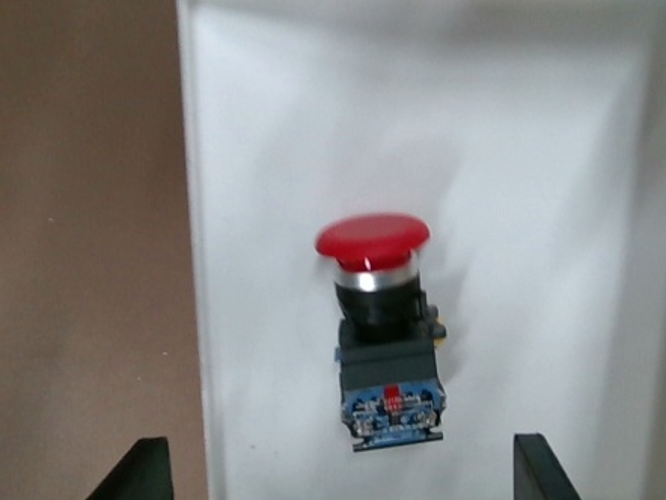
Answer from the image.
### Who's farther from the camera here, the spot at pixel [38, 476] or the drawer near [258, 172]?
The spot at pixel [38, 476] is more distant.

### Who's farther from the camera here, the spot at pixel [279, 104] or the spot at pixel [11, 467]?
The spot at pixel [11, 467] is more distant.

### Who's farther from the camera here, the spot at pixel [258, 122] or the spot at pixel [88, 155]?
The spot at pixel [88, 155] is more distant.

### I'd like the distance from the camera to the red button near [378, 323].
Estimated at 0.258 m.

